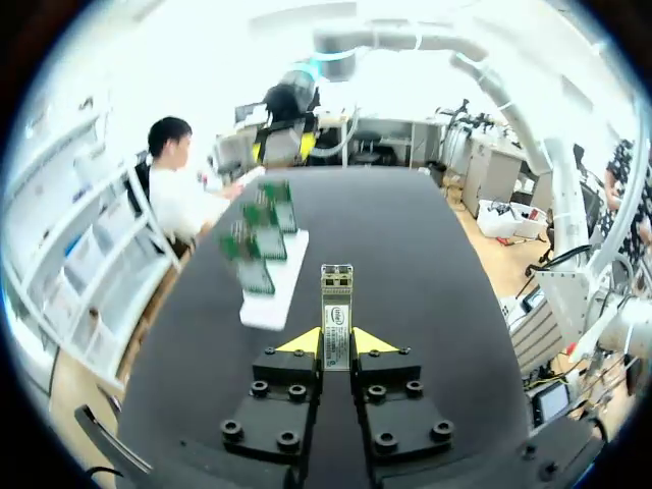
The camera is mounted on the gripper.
Operator: Need depth of the surface at column 323, row 197 from the camera. I need it in cm. Just the number.
Robot: 62.2
Operator: Is the camera closer to the surface at column 478, row 202 than to the surface at column 254, row 195? True or false?
Robot: False.
Operator: distance camera the surface at column 459, row 304
I need it in cm. Just the number.
Robot: 31.8
Operator: In terms of depth, which comes first from the camera: the surface at column 432, row 247 or the surface at column 409, row 146?
Robot: surface at column 432, row 247
Operator: Does the surface at column 430, row 103 fall at a range of less than 100 cm from the camera? True or false?
Robot: False.
